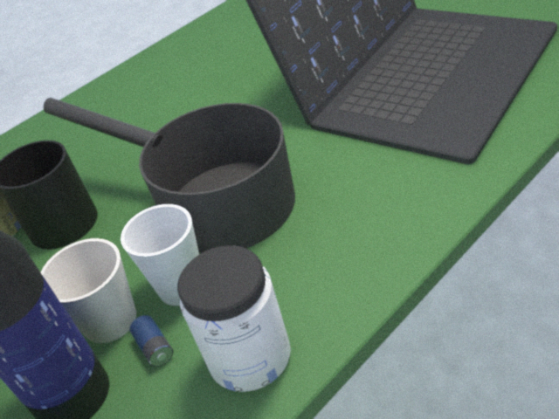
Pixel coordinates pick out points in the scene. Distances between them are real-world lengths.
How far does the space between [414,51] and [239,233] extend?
1.435ft

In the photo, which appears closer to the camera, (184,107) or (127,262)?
(127,262)

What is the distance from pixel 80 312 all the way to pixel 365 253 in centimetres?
30.0

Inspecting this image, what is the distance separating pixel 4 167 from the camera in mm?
777

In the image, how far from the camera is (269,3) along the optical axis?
80.1 cm

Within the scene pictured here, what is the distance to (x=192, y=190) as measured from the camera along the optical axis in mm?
817

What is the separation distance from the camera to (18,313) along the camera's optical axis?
496mm

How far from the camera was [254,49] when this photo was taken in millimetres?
1076

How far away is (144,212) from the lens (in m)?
0.663

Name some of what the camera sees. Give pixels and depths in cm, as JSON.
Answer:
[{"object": "mug", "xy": [48, 199], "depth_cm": 74.2}, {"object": "cup", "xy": [157, 237], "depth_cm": 68.4}]

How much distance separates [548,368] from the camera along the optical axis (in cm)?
138.3

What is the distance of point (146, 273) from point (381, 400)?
2.999 feet

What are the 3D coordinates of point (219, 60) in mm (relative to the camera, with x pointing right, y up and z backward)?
(-101, 252, -1070)

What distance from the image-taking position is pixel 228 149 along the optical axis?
82.8cm

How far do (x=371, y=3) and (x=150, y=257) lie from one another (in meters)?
0.564

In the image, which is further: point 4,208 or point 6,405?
point 4,208

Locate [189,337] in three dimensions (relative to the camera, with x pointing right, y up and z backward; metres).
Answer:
(-0.093, -0.131, -0.647)

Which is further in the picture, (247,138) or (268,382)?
(247,138)
